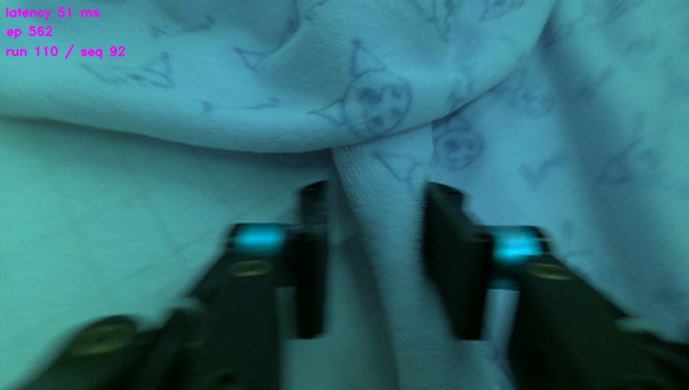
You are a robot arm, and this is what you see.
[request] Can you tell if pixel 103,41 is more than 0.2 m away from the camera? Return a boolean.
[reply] False
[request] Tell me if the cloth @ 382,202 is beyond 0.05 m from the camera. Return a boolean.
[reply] True
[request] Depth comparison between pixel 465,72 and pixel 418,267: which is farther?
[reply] Pixel 465,72
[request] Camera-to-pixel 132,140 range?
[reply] 0.121 m
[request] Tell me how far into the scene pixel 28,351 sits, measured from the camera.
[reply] 0.086 m
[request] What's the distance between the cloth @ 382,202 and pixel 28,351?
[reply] 0.095 m
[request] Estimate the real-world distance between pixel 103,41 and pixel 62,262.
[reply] 0.063 m
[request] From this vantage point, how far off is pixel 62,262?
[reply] 0.097 m
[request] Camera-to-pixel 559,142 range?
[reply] 0.149 m
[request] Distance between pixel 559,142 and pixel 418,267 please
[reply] 0.101 m
